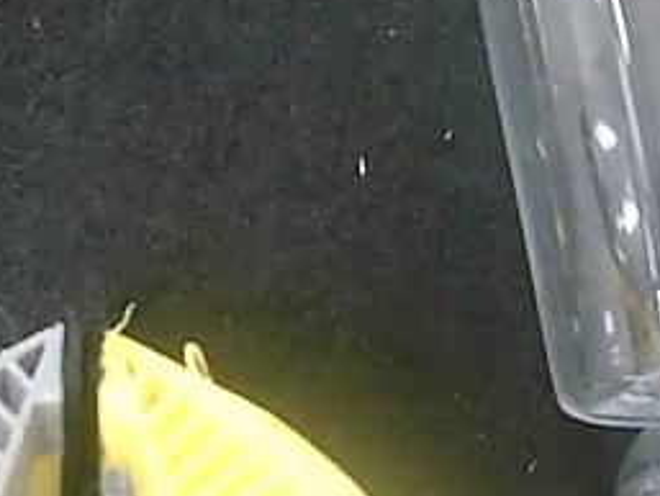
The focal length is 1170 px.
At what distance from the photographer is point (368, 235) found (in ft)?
0.462

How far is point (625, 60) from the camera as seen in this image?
4.88 inches

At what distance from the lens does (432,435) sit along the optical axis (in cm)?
13.6

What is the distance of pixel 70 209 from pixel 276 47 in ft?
0.106

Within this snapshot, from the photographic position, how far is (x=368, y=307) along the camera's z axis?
0.138 meters

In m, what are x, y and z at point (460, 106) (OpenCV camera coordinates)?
(0.016, -0.017, 0.146)

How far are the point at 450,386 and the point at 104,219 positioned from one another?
4.5 cm

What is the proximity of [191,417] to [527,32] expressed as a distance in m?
0.057

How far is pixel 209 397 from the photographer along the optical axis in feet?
0.370

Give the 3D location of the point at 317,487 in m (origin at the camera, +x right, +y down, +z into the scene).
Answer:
(-0.001, 0.020, 0.100)

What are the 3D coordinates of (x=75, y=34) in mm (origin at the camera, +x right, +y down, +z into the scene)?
(-30, -26, 137)

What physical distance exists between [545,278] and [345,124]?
3.0cm

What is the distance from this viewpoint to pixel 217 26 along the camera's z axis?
0.465ft

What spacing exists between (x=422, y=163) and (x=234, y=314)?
30 mm

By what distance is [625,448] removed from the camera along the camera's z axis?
0.139m

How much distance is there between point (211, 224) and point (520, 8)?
43 mm

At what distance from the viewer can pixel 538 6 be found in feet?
0.426

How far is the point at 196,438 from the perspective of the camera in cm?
10.8
